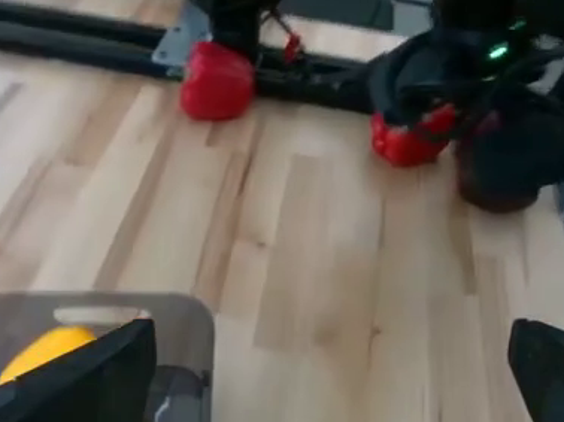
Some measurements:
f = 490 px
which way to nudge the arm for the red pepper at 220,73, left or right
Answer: left
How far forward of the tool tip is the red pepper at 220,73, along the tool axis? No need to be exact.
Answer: approximately 41 centimeters
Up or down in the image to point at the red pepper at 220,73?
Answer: up
